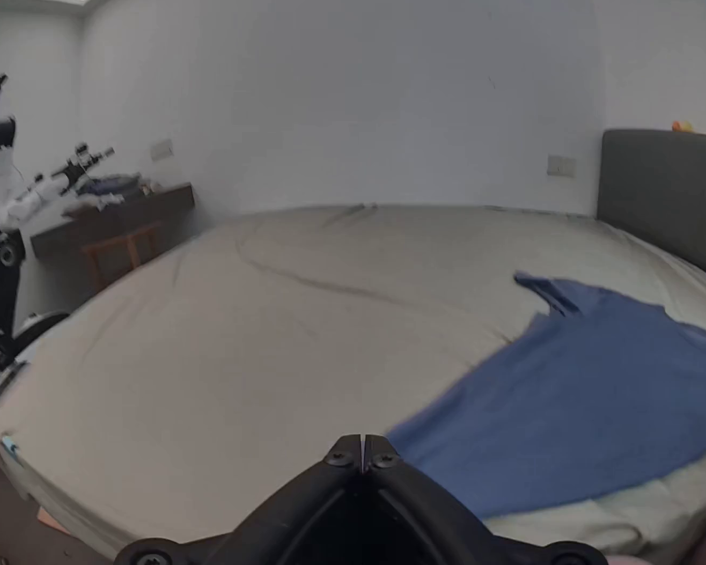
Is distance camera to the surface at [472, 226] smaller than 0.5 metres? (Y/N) N
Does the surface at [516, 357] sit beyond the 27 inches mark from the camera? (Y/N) N
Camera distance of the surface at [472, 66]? Close to 1156 millimetres.
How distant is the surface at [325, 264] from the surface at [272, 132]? I'd say 1009 millimetres.
